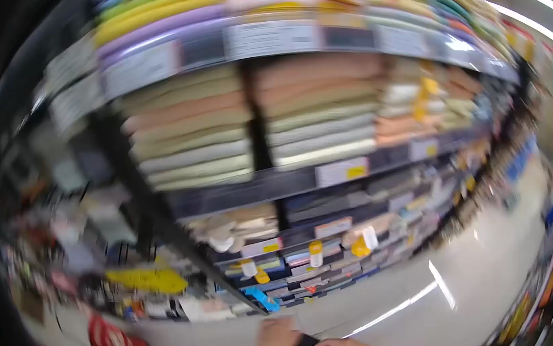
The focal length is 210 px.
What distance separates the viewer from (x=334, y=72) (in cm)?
26.1

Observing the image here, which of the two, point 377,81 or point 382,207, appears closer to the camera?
point 377,81

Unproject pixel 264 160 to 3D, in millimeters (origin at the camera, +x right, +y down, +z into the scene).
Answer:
(-18, -20, 328)

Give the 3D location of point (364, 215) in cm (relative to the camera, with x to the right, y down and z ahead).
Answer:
(22.5, 11.2, 50.1)

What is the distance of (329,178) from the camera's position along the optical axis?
34.9 centimetres

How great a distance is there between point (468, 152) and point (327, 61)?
0.674m

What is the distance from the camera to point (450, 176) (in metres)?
0.565

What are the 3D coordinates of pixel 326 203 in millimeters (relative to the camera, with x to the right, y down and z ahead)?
(104, 65, 427)

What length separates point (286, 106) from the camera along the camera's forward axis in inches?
11.10

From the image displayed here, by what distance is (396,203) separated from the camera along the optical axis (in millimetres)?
525

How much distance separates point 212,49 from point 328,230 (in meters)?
0.462

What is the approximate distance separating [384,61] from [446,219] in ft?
3.688

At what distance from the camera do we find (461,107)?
35.3cm

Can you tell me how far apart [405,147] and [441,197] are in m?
0.535

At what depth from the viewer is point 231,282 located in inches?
23.45

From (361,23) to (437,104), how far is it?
0.265 metres

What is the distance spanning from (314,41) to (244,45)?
2.99 inches

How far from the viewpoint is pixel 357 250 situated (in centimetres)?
62.7

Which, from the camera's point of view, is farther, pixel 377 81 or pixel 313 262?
pixel 313 262

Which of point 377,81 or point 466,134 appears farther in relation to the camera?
point 466,134

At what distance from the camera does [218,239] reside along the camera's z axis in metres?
0.424
